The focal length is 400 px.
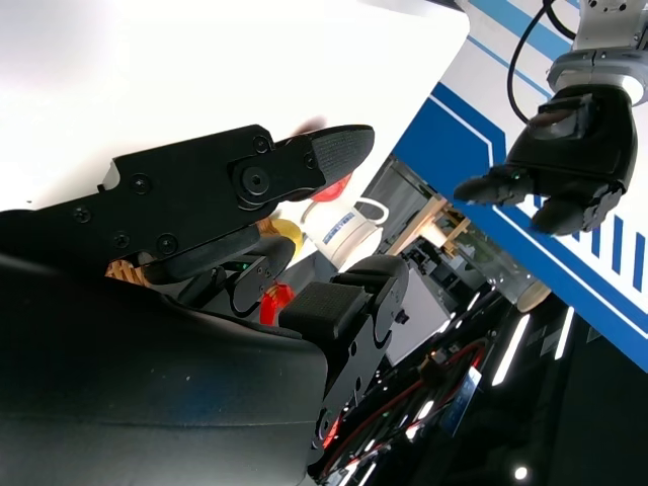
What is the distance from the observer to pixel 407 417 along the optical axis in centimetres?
429.2

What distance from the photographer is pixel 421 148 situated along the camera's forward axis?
127.8 centimetres

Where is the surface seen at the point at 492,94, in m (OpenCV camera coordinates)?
(0.441, -0.402, 1.056)

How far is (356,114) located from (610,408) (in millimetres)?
3300

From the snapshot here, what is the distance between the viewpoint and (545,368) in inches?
139.35

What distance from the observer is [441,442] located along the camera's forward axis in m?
3.659

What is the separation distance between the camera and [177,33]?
0.215 meters

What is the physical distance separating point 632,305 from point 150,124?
3.995ft

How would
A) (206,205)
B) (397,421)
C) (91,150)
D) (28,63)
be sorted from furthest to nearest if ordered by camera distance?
1. (397,421)
2. (91,150)
3. (28,63)
4. (206,205)

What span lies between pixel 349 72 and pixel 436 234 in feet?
3.920

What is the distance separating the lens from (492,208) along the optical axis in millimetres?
1187

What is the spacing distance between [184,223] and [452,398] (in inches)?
173.13

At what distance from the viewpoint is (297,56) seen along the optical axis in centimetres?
31.0

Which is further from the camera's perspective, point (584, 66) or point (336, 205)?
point (336, 205)

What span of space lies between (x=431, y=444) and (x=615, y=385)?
1.636 metres

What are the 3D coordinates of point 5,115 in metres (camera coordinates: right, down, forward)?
(-0.146, -0.059, 0.179)

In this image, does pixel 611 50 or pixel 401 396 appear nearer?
pixel 611 50

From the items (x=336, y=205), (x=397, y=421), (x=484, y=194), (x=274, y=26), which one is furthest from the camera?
(x=397, y=421)

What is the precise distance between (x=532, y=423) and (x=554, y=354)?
2.467 feet

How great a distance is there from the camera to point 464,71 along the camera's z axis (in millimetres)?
1067

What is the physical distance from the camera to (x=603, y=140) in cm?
29.6

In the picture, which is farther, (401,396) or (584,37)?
(401,396)

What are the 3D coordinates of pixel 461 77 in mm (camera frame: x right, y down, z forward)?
(368, -461, 1086)
